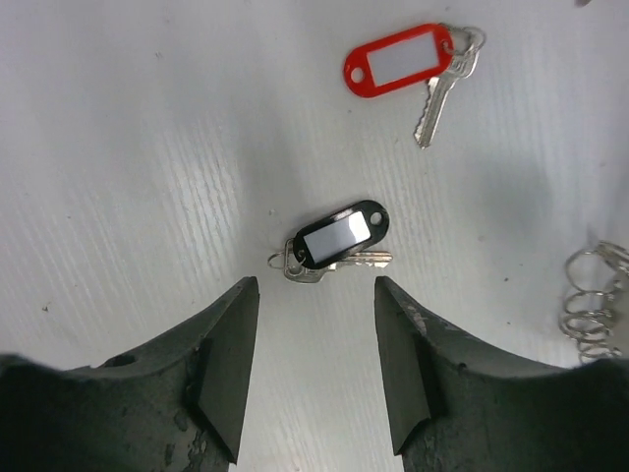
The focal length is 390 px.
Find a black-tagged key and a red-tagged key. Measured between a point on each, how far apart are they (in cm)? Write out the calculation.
Black-tagged key: at (355, 228), depth ≈ 18.3 cm
Red-tagged key: at (409, 56), depth ≈ 16.5 cm
Difference in the image plane ≈ 7.7 cm
Depth difference = 18.3 - 16.5 = 1.8 cm
Total distance = √(difference in the image plane² + depth difference²) = √(7.7² + 1.8²) = 7.9 cm
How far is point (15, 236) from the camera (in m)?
0.170
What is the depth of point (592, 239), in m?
0.199
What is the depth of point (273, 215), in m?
0.179
